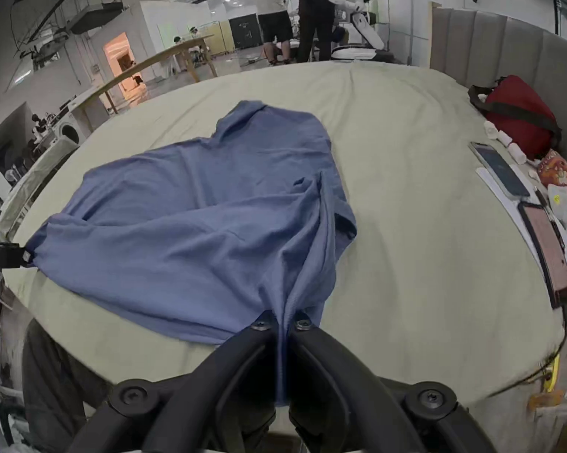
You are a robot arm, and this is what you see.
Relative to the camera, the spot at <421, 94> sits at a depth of 41 cm.
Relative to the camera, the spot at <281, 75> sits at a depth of 63 cm.
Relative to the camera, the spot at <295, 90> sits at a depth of 48 cm.
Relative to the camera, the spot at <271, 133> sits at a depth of 33 cm.
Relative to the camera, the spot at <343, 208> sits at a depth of 19 cm.
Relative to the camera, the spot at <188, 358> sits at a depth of 15 cm.
